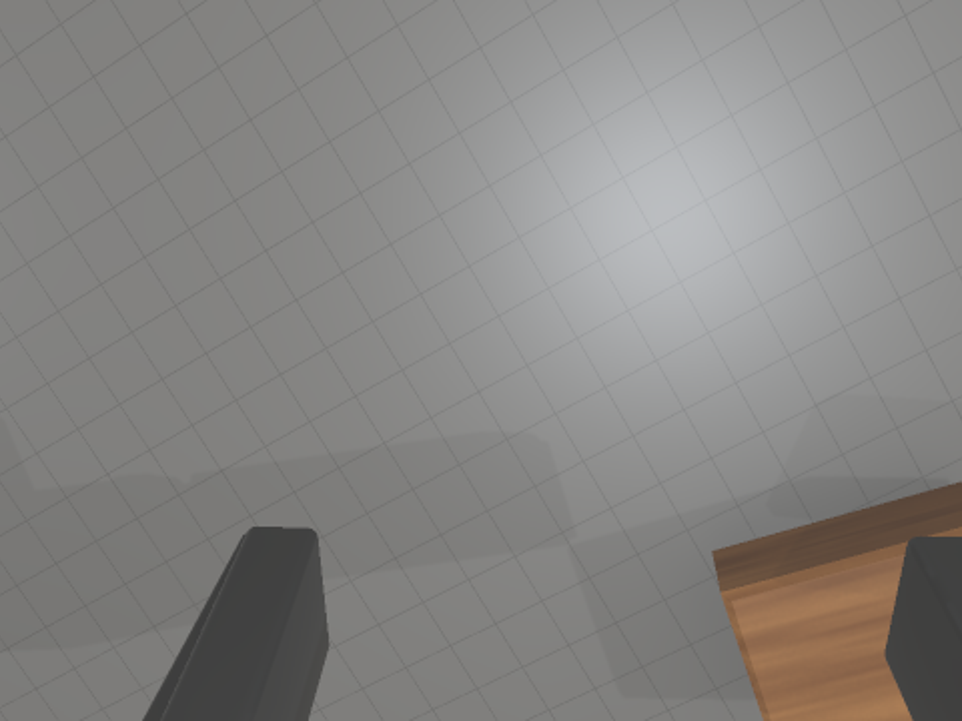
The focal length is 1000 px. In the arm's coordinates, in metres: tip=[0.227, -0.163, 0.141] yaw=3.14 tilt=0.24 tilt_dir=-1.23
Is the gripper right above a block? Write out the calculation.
Block: pixel (836, 603)
Where the gripper would land: (612, 483)
Error right in the image ≈ 0.038 m
Error up in the image ≈ -0.013 m
Image right, in the arm's axes = (cos(yaw), sin(yaw)) = (cos(3.14), sin(3.14)) = (-1.000, 0.002)
Image up, in the arm's axes = (-sin(yaw), cos(yaw)) = (-0.002, -1.000)
Move = error right * image right + error up * image up = 0.038 * (-1.000, 0.002) + (-0.013) * (-0.002, -1.000) = (-0.038, 0.013) m
Goal = tip + move = (0.227, -0.163) + (-0.038, 0.013) = (0.189, -0.150) m
Length of the move = sqrt((-0.038)^2 + 0.013^2) = 0.040 m
Lined up (within 0.02 m)? 0.040 >= 0.02, so no
